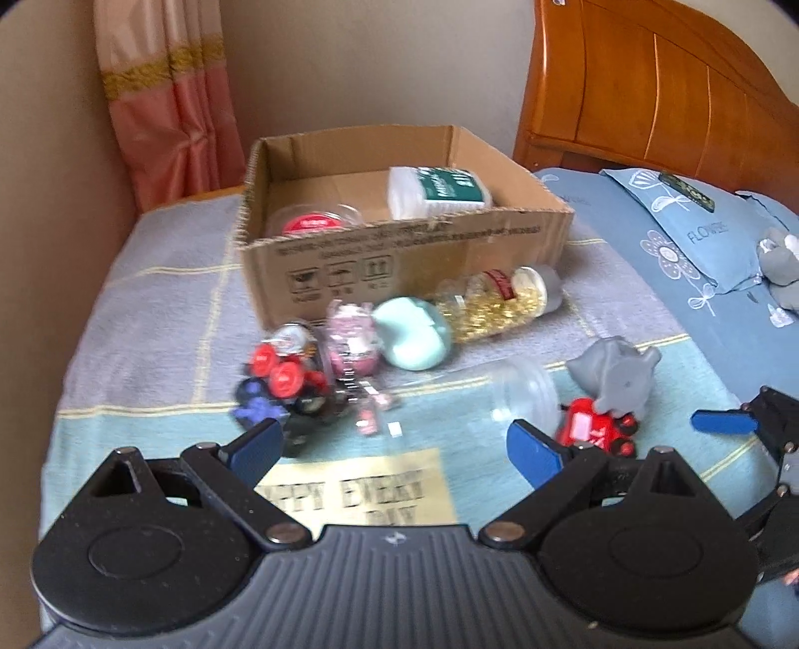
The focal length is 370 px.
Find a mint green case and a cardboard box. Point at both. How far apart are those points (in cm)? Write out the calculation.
Mint green case: pixel (412, 332), depth: about 24.0 cm
Cardboard box: pixel (400, 260), depth: about 24.5 cm
Offset across the image: about 4.9 cm
Depth offset = 24.5 - 24.0 = 0.5 cm
Distance = sqrt(offset across the image^2 + depth offset^2) = sqrt(4.9^2 + 0.5^2) = 4.9 cm
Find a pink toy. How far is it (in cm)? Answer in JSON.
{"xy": [350, 340], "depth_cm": 21.1}
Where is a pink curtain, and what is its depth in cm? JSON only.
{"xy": [165, 100], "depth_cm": 44.0}
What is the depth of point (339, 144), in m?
0.395
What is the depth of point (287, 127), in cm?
81.1
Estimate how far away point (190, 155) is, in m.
0.541
